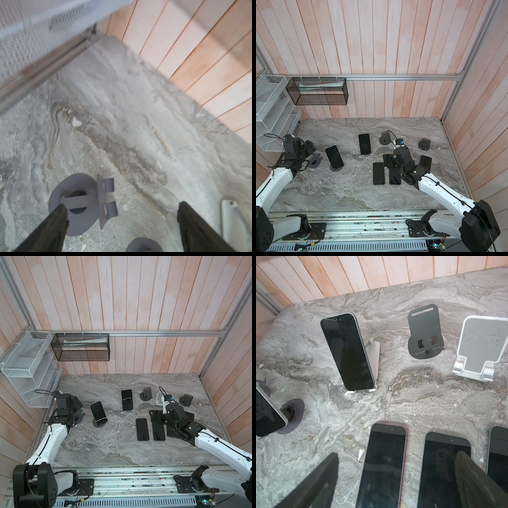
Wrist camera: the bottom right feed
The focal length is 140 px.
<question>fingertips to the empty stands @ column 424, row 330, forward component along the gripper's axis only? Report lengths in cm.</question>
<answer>22.5</answer>
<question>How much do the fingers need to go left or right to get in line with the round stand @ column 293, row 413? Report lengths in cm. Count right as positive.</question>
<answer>-25.1</answer>
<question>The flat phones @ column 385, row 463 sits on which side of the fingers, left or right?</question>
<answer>left</answer>
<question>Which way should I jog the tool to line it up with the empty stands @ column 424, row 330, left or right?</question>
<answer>right</answer>
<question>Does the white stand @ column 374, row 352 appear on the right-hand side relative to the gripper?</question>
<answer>nope</answer>
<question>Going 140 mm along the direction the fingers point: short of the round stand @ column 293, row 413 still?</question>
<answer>yep</answer>
